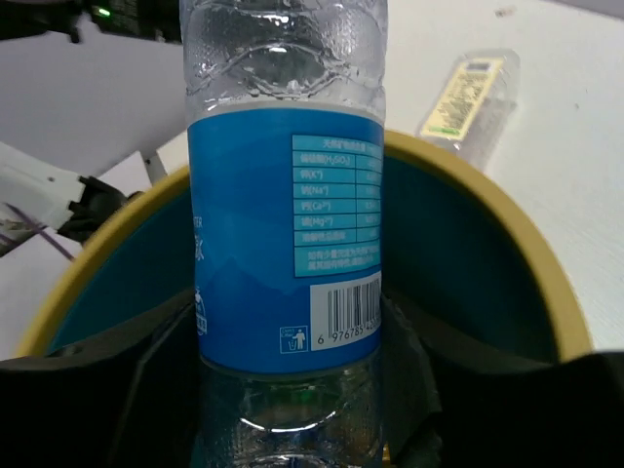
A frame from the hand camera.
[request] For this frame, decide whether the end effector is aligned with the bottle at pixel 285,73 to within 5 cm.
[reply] No.
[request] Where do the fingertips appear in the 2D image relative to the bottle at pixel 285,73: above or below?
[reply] Below.
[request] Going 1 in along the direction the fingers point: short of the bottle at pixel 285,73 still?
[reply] No.
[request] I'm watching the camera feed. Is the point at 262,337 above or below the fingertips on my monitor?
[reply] Below.
